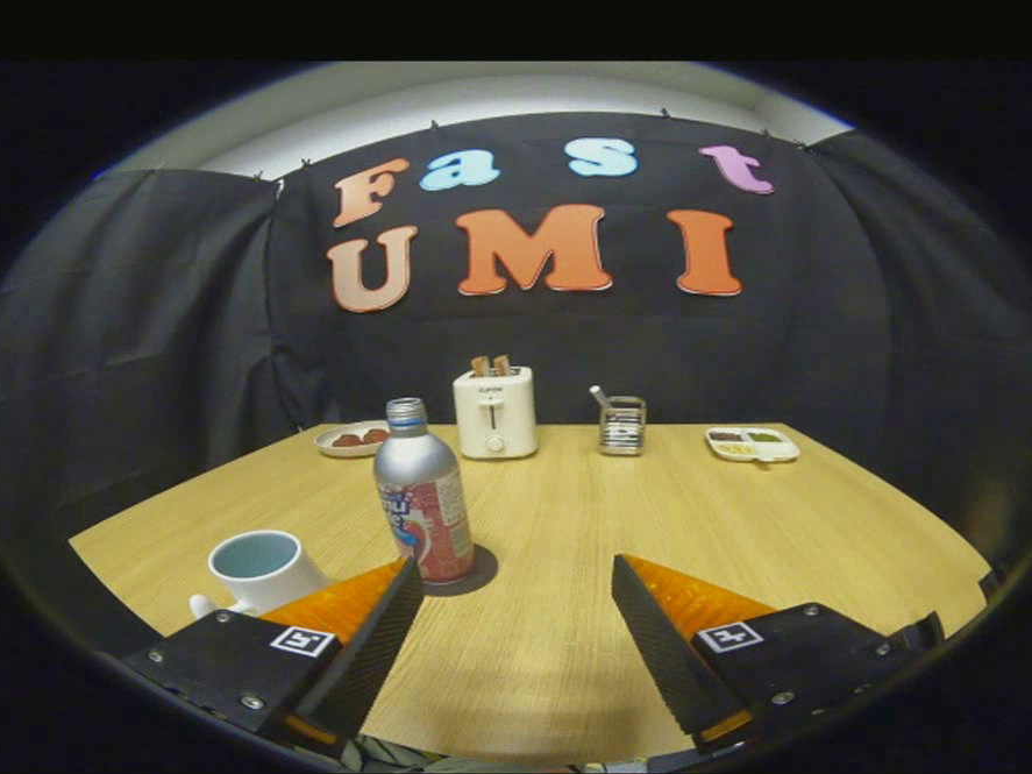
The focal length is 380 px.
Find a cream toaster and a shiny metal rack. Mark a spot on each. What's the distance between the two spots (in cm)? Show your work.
Cream toaster: at (495, 412), depth ≈ 60.8 cm
Shiny metal rack: at (621, 425), depth ≈ 63.1 cm
Gap across the image ≈ 22.0 cm
Depth gap = 63.1 - 60.8 = 2.3 cm
Total distance = √(gap across the image² + depth gap²) = √(22.0² + 2.3²) = 22.1 cm
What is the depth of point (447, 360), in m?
0.954
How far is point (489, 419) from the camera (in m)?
0.611
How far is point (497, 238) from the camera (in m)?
0.840
